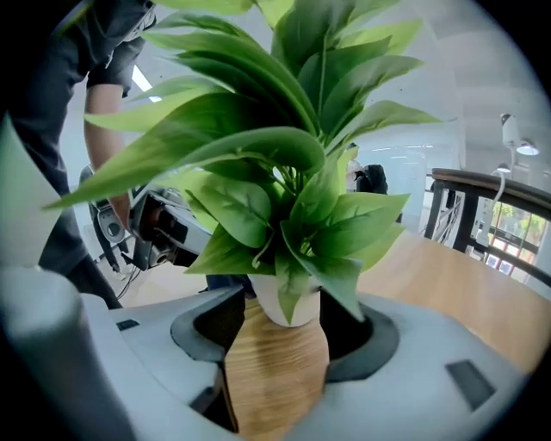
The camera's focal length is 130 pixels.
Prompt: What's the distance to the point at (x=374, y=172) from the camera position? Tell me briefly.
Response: Roughly 1.34 meters from the viewpoint.

